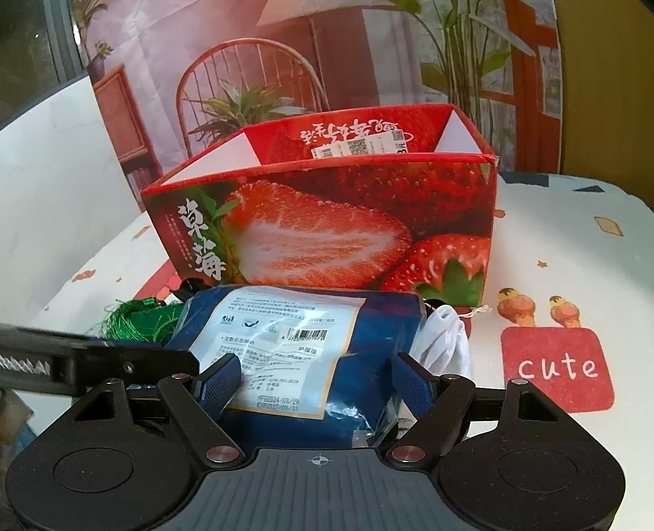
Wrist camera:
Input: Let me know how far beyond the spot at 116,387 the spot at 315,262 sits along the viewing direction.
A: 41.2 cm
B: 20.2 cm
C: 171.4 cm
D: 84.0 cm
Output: B: 20.2 cm
